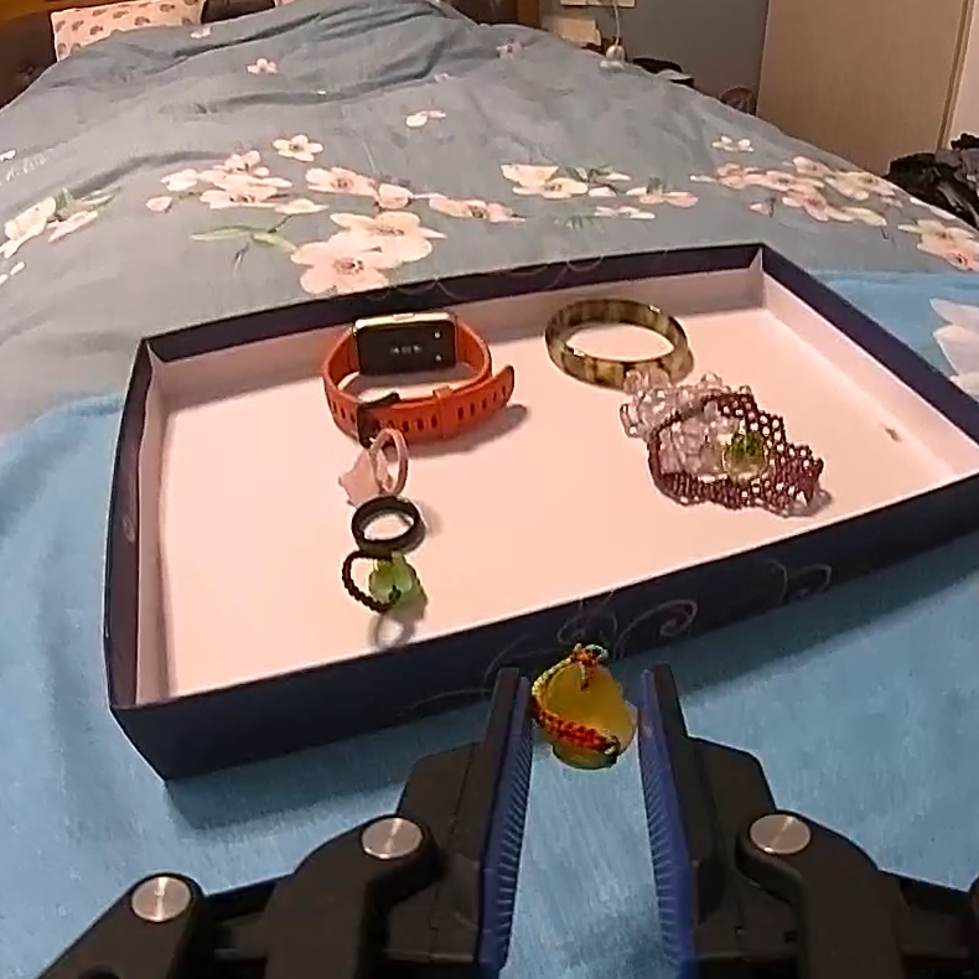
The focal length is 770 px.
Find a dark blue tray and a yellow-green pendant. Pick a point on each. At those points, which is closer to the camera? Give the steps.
Dark blue tray: at (304, 704), depth: about 16.5 cm
Yellow-green pendant: at (581, 726), depth: about 12.0 cm
Compare the depths: 12.0 < 16.5
Closer to the camera: yellow-green pendant
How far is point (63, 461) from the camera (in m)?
0.252
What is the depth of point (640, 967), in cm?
14.1
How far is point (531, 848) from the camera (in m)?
0.163
